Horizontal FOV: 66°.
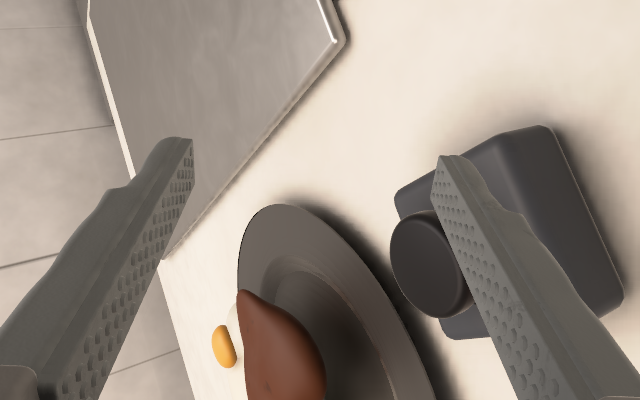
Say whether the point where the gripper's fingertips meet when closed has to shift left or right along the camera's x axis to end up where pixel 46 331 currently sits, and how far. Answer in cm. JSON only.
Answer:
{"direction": "left", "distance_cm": 4.4}

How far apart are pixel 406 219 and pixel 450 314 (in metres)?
0.046

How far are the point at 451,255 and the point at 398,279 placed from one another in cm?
4.2

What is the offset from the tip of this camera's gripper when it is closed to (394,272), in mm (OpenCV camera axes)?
(38, 46, 78)

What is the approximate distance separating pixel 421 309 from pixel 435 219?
0.046m

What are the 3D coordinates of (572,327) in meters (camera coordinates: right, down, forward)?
(0.048, 0.024, 0.094)

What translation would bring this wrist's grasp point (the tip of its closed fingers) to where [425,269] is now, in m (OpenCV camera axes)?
(0.049, 0.042, 0.057)

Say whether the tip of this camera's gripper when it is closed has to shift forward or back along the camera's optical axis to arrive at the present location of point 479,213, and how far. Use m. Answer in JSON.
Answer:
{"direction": "back", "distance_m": 0.036}

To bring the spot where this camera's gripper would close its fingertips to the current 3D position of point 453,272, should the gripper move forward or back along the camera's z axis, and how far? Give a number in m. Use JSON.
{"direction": "forward", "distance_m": 0.042}

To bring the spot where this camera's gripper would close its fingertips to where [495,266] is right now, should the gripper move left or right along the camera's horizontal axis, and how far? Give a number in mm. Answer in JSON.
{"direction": "right", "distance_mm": 42}

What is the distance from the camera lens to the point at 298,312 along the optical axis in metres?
0.510

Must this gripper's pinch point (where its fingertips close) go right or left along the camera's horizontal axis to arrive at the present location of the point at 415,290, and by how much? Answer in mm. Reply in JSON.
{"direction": "right", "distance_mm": 47}

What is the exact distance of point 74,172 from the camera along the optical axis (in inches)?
48.21

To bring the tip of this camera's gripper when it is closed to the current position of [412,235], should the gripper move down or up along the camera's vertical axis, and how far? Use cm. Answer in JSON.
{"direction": "down", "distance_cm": 2.7}

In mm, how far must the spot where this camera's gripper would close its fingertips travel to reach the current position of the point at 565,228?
116

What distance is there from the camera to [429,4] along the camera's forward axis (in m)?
0.282

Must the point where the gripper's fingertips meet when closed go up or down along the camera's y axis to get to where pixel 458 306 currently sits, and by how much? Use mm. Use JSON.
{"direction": "down", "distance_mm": 56}

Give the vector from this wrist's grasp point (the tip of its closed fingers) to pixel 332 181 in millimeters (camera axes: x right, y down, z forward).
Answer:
(12, -5, 242)

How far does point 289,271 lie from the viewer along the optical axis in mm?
503

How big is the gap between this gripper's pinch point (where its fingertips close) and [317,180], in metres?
0.262
